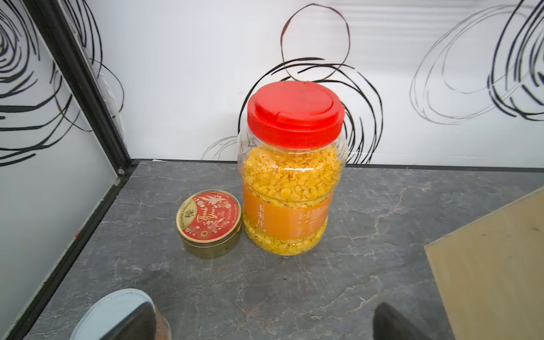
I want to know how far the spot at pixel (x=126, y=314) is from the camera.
214 millimeters

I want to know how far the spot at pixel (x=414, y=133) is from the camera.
504 millimeters

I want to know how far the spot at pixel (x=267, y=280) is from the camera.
306 millimeters

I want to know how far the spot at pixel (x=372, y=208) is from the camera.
412 millimeters

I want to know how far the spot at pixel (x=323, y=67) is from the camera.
430 millimeters

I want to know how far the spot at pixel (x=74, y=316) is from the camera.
261 millimeters

